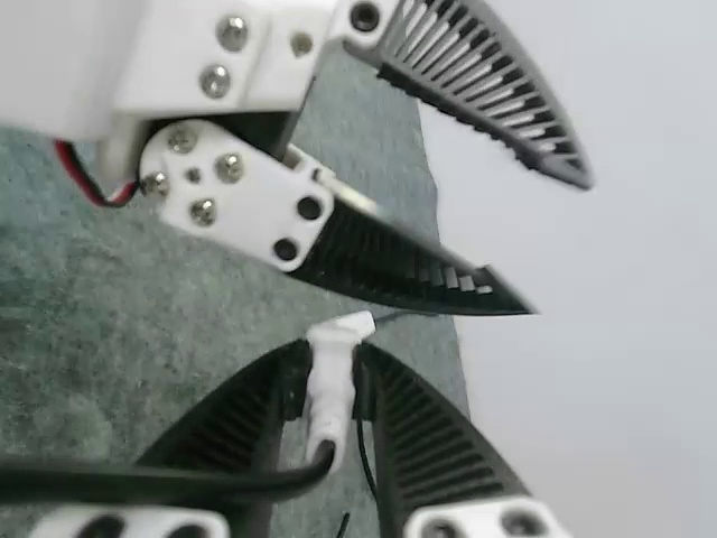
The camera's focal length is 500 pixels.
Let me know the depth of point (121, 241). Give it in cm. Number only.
30.7
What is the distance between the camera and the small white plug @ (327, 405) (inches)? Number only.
4.4
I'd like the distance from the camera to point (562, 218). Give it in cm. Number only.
50.0
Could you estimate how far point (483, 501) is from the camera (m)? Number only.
0.078
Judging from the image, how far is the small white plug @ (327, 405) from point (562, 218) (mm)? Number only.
444
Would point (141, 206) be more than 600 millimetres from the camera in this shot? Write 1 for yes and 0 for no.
0
